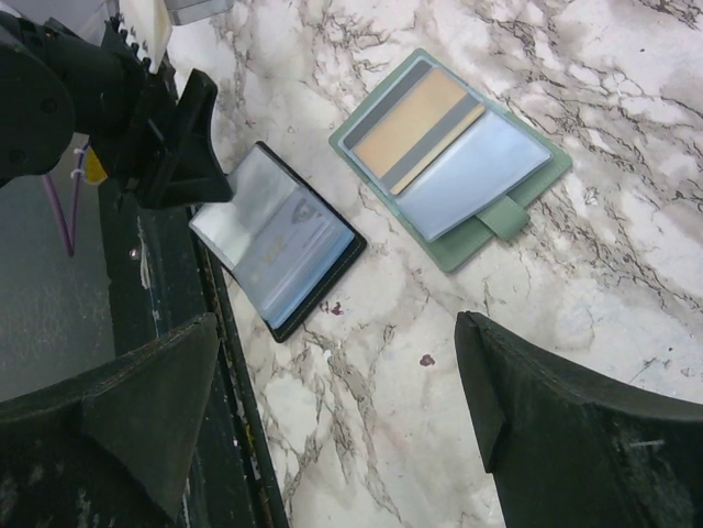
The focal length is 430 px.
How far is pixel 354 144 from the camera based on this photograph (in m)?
0.332

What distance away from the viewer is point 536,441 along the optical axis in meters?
0.089

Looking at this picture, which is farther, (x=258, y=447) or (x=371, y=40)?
(x=371, y=40)

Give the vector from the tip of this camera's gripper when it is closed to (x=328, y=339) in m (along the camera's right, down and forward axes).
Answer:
(-0.013, 0.034, 0.169)

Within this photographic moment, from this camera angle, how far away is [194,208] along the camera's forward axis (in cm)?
43.3

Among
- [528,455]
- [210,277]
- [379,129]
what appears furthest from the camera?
[210,277]

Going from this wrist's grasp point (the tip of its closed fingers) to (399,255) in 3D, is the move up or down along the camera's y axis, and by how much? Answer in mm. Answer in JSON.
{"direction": "up", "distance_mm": 28}

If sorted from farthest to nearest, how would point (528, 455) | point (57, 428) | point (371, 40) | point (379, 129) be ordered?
point (371, 40)
point (379, 129)
point (528, 455)
point (57, 428)

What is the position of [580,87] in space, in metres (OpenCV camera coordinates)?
(0.146, -0.116, 0.276)

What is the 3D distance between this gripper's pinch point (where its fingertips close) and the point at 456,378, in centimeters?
14.5

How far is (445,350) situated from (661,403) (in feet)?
0.676

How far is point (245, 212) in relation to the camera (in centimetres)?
37.5

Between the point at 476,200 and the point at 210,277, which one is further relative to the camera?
the point at 210,277

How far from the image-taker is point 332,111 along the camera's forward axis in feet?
1.231

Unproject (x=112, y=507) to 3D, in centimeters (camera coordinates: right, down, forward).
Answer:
(-4.9, 4.8, 8.5)

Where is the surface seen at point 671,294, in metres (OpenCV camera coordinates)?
(0.167, 0.014, 0.225)

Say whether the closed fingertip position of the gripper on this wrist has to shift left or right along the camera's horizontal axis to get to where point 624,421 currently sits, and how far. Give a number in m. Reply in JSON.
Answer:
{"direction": "right", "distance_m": 0.043}

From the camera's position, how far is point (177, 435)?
11.5 centimetres

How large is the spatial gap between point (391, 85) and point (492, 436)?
11.15 inches

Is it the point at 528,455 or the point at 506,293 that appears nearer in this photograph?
the point at 528,455

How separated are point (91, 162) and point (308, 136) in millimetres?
344

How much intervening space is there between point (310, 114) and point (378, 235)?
14.4 cm

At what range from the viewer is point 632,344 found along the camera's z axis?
0.746 feet

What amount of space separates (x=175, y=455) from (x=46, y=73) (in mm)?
172

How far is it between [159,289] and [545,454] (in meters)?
0.412

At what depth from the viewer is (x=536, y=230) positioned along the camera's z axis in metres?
0.267

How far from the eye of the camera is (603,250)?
24.6cm
